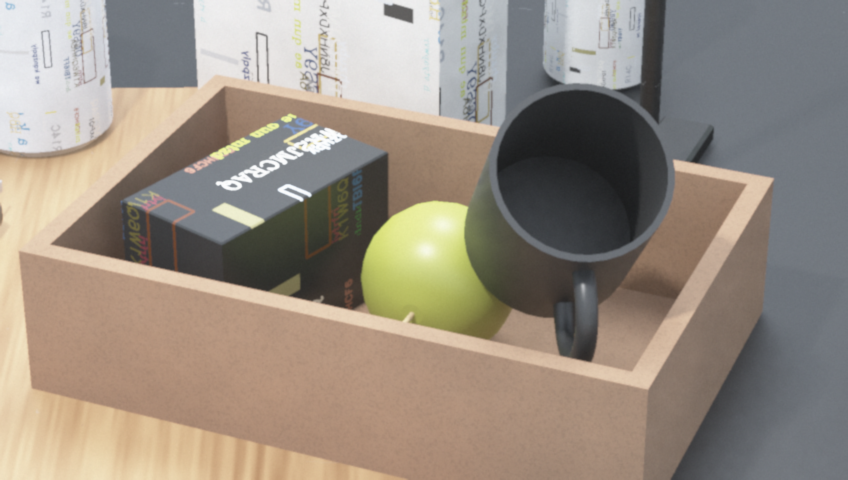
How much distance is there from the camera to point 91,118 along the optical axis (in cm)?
132.2

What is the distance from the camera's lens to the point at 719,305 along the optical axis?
1084mm

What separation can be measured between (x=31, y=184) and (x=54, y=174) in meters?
0.016

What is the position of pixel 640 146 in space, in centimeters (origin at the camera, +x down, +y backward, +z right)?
(-4.1, -104.7, 9.5)

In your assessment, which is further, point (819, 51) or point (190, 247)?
point (819, 51)

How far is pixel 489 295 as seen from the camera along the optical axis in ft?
3.613

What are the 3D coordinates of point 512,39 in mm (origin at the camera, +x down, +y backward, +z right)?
(-123, -1460, 54)

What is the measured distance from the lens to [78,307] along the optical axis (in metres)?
1.084

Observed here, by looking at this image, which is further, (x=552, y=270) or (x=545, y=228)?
(x=545, y=228)

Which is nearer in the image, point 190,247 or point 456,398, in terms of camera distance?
point 456,398

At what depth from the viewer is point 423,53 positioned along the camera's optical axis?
127.1cm

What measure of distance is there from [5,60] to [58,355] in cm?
24.6

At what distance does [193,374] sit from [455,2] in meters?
0.291

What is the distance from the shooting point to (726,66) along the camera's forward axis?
4.683ft

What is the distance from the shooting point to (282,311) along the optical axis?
103.9cm

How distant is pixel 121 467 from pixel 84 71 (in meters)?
0.314

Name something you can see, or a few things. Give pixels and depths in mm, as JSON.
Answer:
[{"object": "box", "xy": [268, 214], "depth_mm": 1100}]

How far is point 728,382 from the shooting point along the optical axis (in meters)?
1.126
